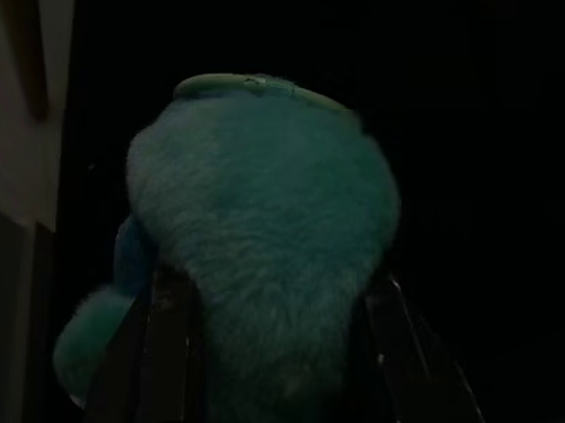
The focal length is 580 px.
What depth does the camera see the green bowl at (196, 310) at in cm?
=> There isn't a green bowl in this view.
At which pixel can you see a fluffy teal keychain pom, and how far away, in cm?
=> (263, 222), 8.8 cm
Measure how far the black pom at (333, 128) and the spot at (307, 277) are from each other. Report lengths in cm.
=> I can't spot any black pom.
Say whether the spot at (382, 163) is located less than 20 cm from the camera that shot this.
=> yes
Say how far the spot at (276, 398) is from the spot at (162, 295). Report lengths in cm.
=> The direct distance between the spot at (276, 398) and the spot at (162, 295) works out to 2.2 cm.
